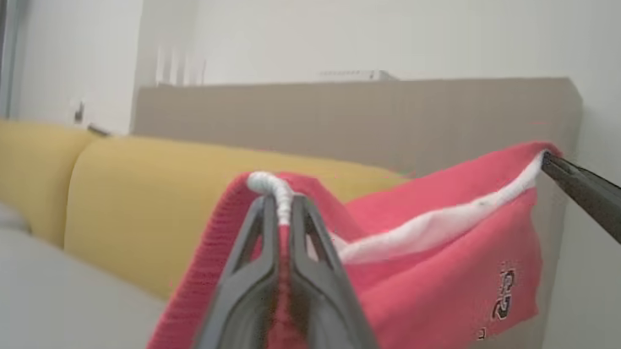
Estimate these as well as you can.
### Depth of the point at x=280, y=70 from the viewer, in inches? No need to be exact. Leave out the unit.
61

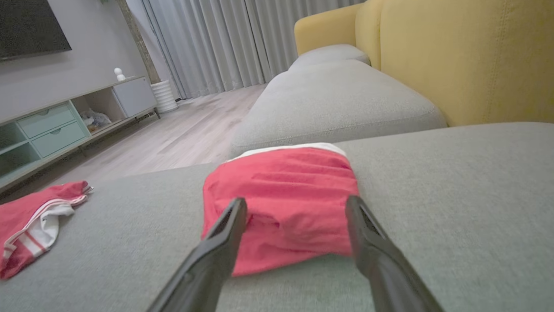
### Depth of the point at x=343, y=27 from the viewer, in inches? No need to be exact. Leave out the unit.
99

